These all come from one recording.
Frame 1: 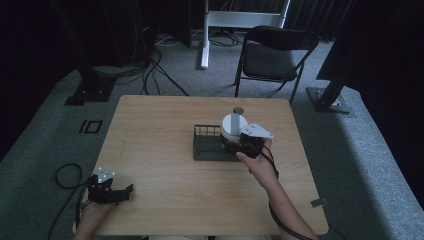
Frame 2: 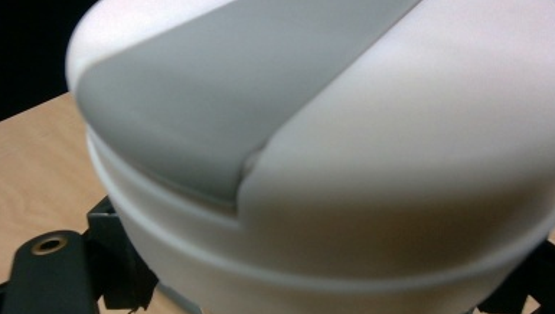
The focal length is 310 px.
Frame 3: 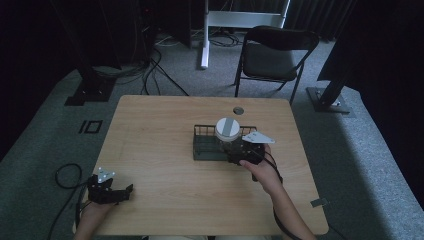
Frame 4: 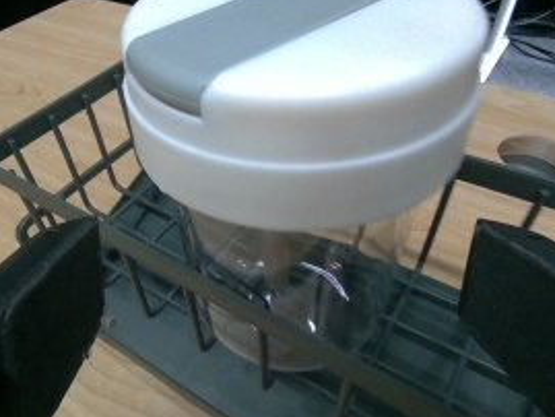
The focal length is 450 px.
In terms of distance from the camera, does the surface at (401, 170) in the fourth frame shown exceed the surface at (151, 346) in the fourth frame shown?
no
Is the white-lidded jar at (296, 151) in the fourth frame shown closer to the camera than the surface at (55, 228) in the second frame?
yes
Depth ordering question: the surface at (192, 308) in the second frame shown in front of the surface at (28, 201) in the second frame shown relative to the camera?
yes
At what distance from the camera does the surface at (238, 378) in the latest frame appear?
0.188m
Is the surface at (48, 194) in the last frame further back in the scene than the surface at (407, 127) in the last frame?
yes
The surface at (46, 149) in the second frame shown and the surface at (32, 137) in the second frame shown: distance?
0.040m
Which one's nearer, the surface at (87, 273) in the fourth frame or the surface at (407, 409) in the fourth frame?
the surface at (87, 273) in the fourth frame
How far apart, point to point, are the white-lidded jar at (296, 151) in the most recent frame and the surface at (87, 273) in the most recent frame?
0.045m
